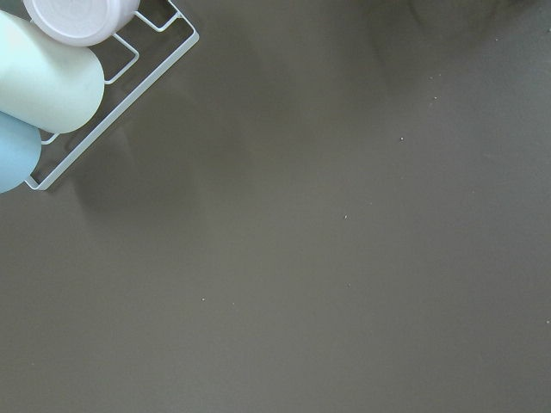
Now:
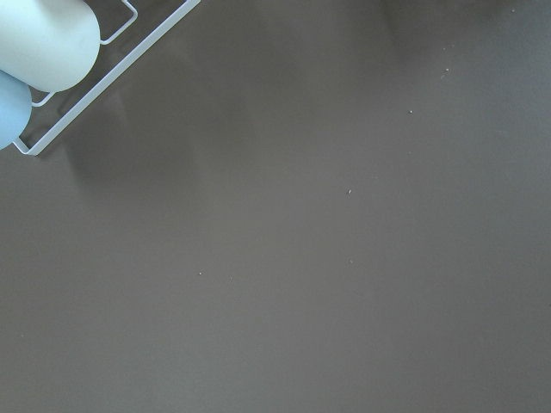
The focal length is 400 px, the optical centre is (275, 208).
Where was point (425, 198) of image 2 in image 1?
[419, 221]
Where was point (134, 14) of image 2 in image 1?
[136, 55]
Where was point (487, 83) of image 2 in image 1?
[475, 109]
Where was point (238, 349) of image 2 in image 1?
[243, 373]
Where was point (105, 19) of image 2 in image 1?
[108, 61]
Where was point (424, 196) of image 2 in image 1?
[418, 219]
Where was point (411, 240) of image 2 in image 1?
[408, 262]
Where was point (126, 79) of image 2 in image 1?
[129, 115]
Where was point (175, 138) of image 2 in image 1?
[177, 170]
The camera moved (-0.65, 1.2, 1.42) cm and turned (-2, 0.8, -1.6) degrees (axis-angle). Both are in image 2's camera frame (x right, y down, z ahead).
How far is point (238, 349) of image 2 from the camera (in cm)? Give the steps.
Same point in image 1: (243, 373)
Lens distortion: small
Corrected for the turn = (243, 373) rotated by (2, -0.8, 1.6) degrees = (233, 356)
Parallax in y = 356 - 349 = 7 px, too small to triangulate
Depth by eye ~ 38.8 cm
